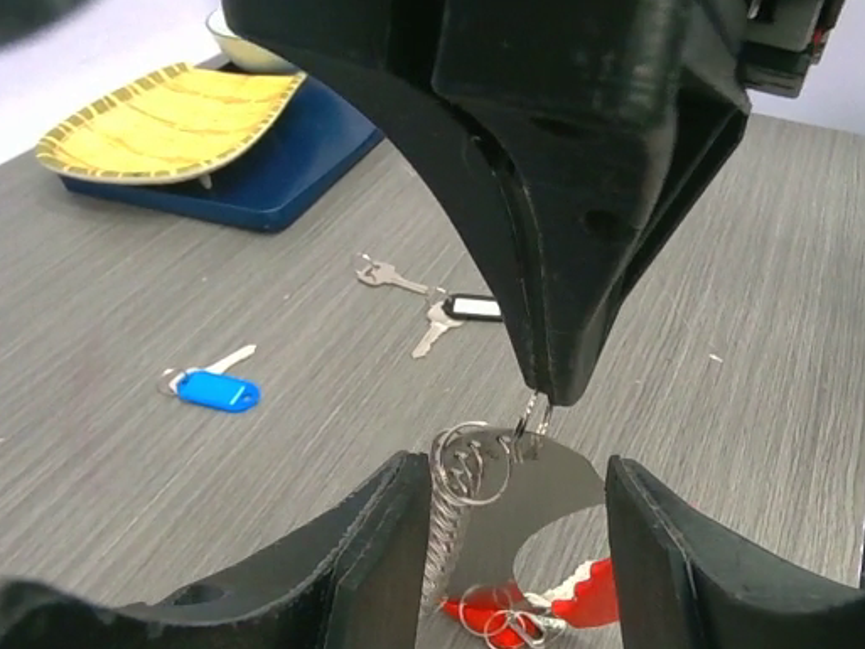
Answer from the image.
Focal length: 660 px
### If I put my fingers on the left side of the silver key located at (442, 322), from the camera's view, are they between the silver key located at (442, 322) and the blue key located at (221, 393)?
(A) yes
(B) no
A

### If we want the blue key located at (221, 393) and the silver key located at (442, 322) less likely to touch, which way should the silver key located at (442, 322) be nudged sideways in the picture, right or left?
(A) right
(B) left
A

